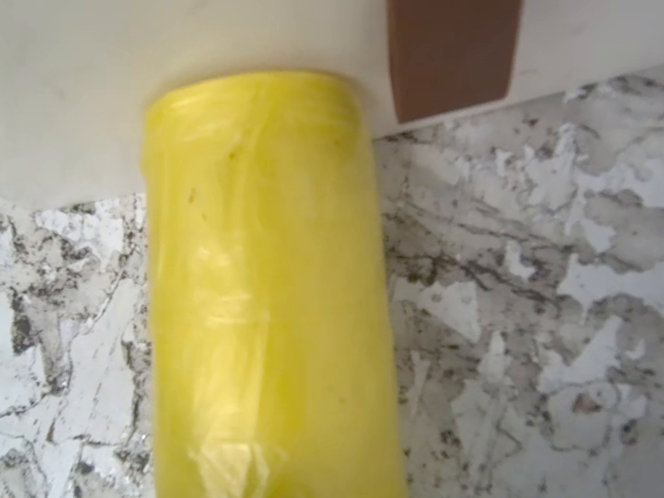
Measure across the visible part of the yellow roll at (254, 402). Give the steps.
Real size: about 4.7 cm
Edges: (155, 405), (395, 398)
Size in the image = sqrt((395 - 155)^2 + (405 - 398)^2) = 240 px
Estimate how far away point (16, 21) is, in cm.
7.6
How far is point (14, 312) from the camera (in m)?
0.151
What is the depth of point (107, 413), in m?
0.139
